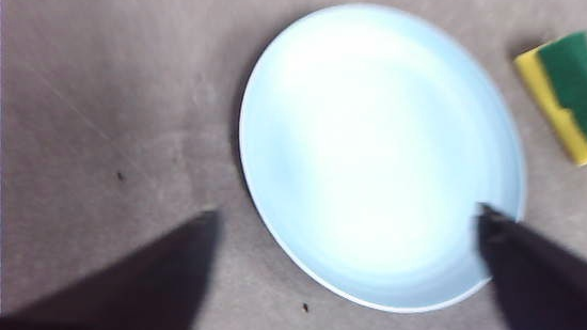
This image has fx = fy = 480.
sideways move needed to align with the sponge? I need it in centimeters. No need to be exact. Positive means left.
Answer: -19
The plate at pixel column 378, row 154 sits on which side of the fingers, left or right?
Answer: right
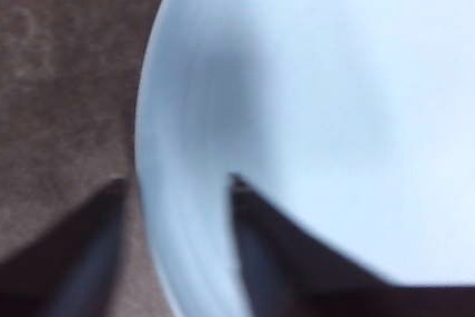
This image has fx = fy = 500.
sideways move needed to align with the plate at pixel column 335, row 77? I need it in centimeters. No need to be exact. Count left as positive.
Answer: -5
